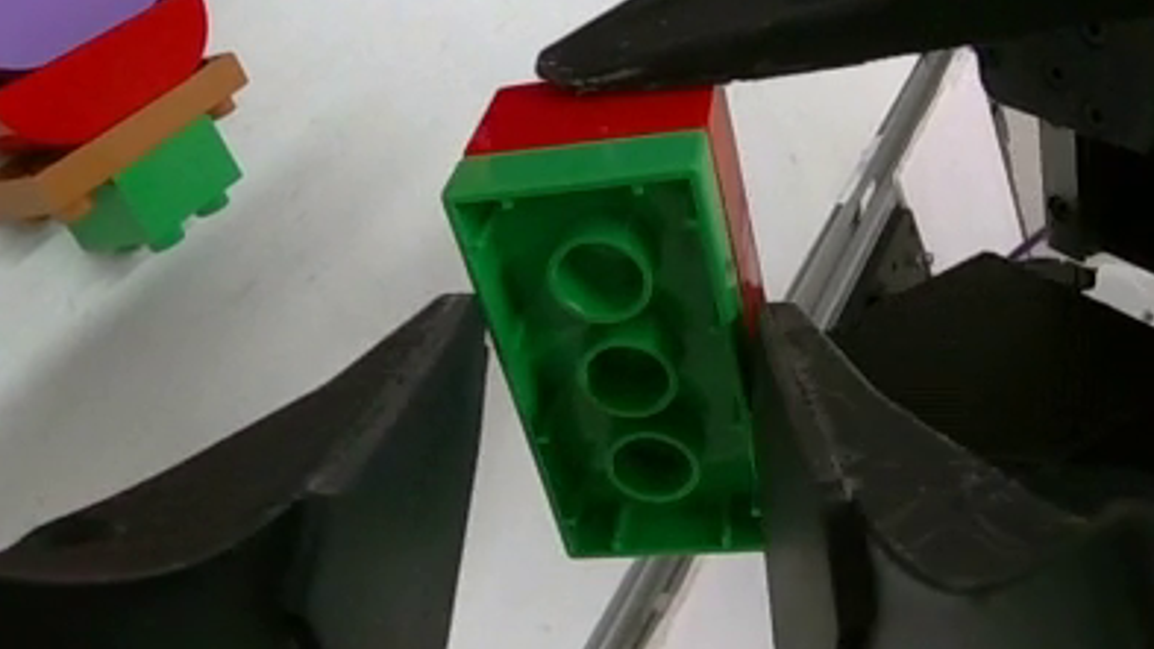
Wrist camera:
1. What is the length of the small green brick at (186, 177) at its widest or tallest, whichever is longer in cm? Roughly is fine.
Approximately 4 cm
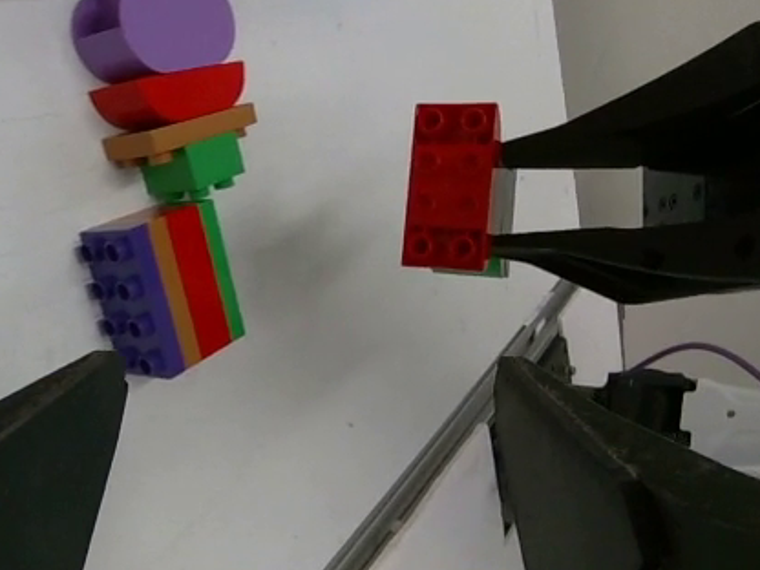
2. What is the length of the smaller green brick at (201, 165) at its widest or tallest, whichever is longer in cm? Roughly is fine.
Approximately 4 cm
